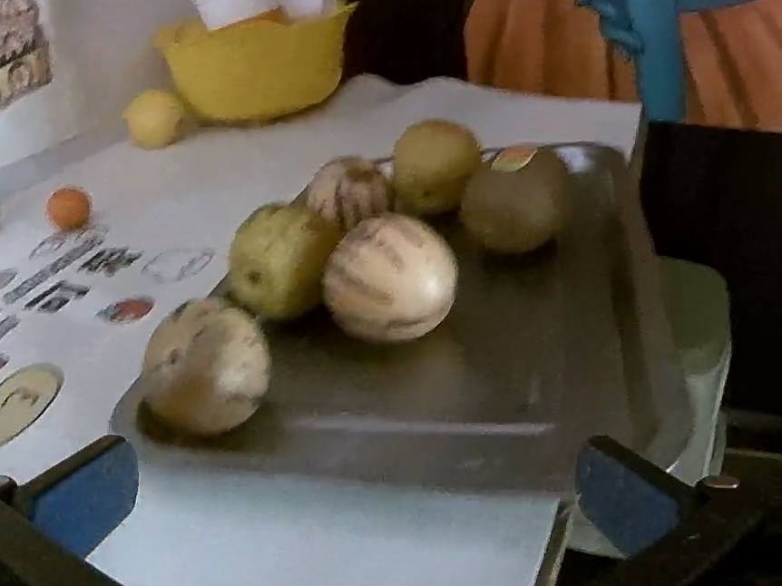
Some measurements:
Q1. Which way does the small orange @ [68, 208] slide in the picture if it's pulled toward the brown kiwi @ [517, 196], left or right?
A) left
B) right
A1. B

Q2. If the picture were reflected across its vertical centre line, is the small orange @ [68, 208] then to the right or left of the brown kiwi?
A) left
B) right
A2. B

